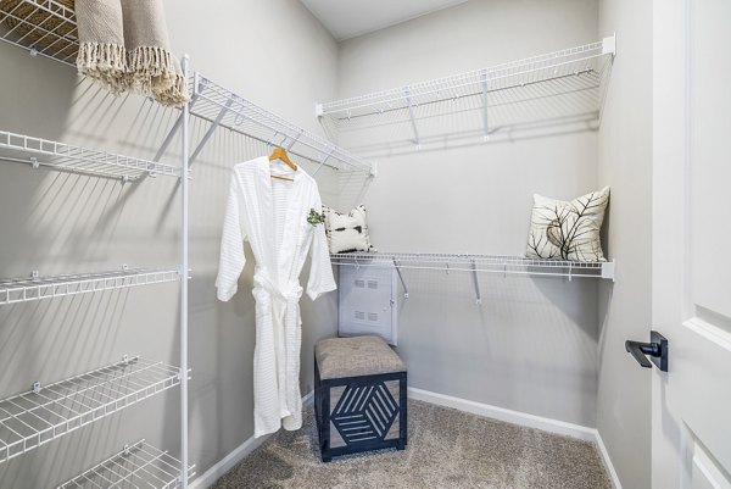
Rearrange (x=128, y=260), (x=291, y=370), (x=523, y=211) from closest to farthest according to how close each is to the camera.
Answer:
(x=128, y=260) < (x=291, y=370) < (x=523, y=211)

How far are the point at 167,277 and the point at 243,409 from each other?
2.91 ft

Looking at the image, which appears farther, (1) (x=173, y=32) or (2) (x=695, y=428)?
(1) (x=173, y=32)

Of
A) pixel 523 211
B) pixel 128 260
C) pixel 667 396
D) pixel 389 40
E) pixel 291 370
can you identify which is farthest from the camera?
pixel 389 40

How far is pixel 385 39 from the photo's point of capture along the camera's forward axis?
233 cm

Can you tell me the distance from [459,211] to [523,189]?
40 centimetres

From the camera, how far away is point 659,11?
2.24 feet

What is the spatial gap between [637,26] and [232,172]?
1.79 m

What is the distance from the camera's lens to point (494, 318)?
2021 mm

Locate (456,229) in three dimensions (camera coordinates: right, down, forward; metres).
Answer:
(0.61, -0.10, 2.11)

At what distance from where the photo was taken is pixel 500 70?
1899mm

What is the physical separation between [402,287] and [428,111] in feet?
4.13

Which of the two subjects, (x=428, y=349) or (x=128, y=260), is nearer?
(x=128, y=260)

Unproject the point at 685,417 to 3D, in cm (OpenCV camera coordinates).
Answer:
(58, 31, 56)

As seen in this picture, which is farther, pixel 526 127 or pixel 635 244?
pixel 526 127

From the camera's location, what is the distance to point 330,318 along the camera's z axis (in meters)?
2.41

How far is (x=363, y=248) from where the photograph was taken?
217cm

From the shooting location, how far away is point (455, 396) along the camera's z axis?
2.13 m

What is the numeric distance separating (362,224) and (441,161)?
70 cm

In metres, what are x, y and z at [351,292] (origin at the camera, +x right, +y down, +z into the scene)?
(-0.11, 0.37, 2.45)

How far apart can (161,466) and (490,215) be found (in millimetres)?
2093

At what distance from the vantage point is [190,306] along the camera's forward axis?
1400mm

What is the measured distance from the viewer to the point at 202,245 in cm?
147
